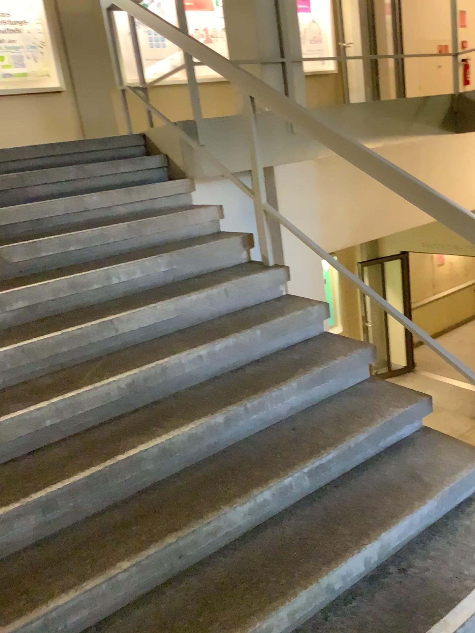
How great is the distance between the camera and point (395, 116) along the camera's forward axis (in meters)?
4.60

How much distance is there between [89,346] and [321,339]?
1.10m

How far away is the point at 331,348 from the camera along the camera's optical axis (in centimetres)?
244

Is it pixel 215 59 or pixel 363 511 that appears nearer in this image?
pixel 363 511

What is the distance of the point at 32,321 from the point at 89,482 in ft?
3.06

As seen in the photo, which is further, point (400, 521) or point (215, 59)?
point (215, 59)

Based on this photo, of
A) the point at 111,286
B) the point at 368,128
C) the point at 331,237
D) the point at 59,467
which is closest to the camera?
the point at 59,467

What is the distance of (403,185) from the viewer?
203cm

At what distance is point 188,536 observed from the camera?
1.64 m

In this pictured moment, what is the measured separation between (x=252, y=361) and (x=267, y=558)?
3.09ft

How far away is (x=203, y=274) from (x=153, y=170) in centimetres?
100

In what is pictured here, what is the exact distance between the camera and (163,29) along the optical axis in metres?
2.96

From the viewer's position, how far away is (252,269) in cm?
279

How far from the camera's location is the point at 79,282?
2.47 meters

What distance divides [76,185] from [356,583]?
2.55 metres

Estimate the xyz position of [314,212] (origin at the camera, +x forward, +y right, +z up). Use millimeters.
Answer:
(4480, 662, 824)

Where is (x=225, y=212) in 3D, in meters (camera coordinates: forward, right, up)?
(4.00, -0.09, 0.74)

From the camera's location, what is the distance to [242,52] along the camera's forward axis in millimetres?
3789

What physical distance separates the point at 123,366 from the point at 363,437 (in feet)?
3.28

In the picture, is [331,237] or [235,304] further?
[331,237]

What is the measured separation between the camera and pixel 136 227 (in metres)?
2.91

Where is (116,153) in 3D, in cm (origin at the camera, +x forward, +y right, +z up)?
(346, -79, 103)

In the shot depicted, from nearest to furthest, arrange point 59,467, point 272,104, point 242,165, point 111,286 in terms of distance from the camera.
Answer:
point 59,467 < point 272,104 < point 111,286 < point 242,165
